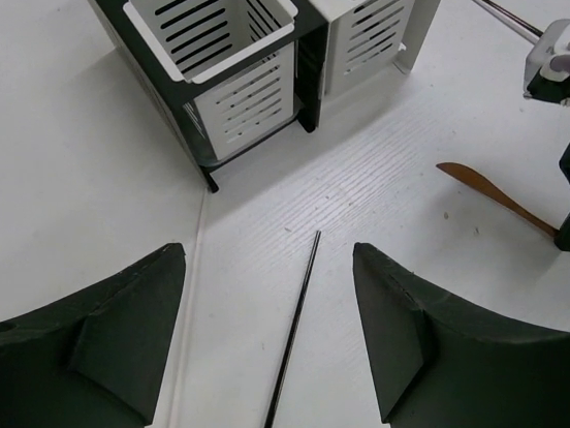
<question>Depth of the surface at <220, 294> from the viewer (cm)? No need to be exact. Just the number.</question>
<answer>32</answer>
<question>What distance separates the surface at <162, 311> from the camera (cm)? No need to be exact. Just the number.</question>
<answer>12</answer>
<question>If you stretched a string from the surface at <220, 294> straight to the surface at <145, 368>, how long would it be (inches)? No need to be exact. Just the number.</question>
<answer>8</answer>
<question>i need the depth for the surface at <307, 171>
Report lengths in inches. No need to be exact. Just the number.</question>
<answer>14</answer>
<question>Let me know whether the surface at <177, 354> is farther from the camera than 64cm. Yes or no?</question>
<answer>No</answer>
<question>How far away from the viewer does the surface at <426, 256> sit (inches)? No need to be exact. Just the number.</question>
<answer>13</answer>
